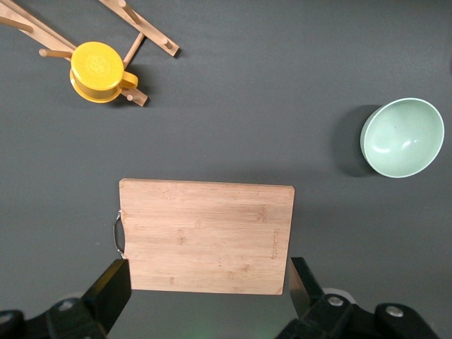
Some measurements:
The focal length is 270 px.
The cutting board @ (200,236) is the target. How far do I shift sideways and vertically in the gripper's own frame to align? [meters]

0.046 left / 0.098 down

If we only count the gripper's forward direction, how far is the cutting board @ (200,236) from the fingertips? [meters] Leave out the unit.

0.371

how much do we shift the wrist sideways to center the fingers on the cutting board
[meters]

0.046 left

